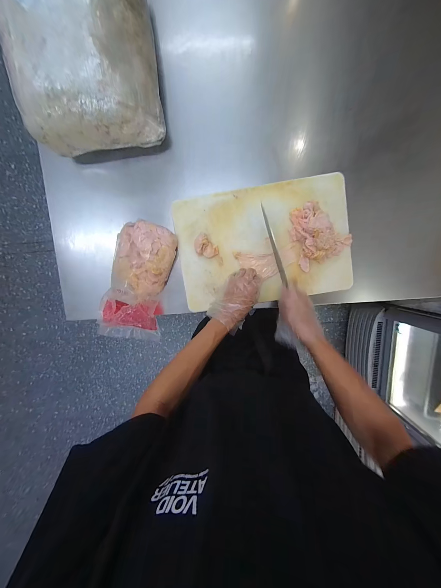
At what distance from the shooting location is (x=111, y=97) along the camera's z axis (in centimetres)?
41.3

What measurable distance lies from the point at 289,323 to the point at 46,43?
70.5 cm

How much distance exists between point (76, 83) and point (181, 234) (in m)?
0.329

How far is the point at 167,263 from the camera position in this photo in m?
0.540

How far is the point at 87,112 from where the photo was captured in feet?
1.372

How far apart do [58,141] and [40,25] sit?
17.0 centimetres

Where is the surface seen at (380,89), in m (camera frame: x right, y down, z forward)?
(0.454, -0.581, 0.595)

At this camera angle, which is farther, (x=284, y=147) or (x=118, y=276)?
(x=284, y=147)

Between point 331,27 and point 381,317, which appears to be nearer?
point 331,27

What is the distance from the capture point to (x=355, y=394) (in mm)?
373

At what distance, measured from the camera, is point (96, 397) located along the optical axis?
5.125 feet

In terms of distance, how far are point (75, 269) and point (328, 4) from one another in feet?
3.130

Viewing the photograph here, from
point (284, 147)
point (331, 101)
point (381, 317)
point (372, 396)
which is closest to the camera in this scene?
point (372, 396)

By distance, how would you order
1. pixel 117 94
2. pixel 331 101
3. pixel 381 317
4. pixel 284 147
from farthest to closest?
1. pixel 381 317
2. pixel 284 147
3. pixel 331 101
4. pixel 117 94

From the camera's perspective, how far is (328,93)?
0.650 m

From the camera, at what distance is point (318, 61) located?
1.993 feet

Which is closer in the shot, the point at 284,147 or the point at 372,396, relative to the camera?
the point at 372,396

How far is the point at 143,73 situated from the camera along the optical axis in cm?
43.9

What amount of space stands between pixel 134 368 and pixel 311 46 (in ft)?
5.830

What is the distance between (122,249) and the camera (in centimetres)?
53.8

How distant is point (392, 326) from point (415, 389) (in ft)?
1.030

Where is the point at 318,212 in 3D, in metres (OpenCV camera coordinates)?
(0.249, -0.207, 0.532)

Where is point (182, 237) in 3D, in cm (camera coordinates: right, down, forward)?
(-9.8, -14.7, 54.0)
